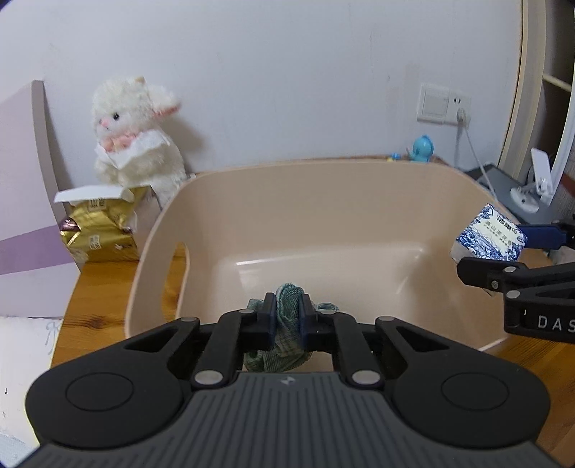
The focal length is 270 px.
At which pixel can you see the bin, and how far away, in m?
(323, 223), 0.301 m

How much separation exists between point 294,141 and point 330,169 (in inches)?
11.44

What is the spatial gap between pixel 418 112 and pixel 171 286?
23.66 inches

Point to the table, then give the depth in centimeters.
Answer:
(93, 288), 28.6 centimeters

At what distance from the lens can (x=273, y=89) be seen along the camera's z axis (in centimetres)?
44.7

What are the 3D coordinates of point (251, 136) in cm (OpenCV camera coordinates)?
(-7.3, -19.3, 49.9)

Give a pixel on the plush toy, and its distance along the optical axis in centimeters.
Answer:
[137, 133], 33.9 centimeters

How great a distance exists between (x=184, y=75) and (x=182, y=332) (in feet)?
1.53

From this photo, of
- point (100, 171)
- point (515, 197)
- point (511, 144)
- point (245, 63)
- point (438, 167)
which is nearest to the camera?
point (438, 167)

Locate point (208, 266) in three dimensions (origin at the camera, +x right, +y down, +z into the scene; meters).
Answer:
(-0.087, 0.033, 0.280)

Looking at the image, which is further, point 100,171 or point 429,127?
point 429,127

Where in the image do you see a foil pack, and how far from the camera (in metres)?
[101, 230], 0.300 metres

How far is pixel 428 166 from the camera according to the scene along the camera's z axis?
10.40 inches

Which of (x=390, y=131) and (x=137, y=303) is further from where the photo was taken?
(x=390, y=131)

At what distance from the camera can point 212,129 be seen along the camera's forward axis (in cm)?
47.2

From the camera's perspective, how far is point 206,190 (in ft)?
0.82

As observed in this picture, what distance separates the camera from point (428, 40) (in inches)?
16.15

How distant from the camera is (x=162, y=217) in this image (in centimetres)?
19.1

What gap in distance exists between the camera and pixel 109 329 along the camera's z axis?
0.24 metres

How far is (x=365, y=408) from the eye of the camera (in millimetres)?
49

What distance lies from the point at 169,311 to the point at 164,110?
29.0 centimetres
